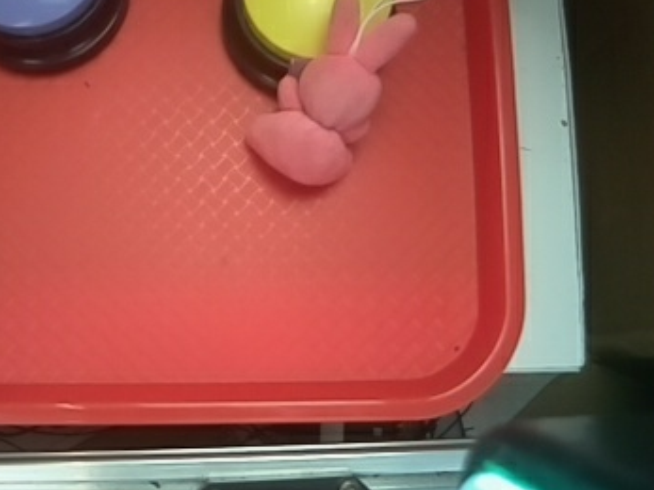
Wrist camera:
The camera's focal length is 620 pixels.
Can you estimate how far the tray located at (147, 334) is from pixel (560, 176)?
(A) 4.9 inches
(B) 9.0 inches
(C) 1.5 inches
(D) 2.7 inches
B
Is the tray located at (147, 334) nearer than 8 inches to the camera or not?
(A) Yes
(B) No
B
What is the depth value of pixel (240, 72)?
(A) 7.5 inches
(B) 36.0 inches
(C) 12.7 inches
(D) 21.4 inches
C
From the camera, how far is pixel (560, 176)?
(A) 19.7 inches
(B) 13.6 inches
B
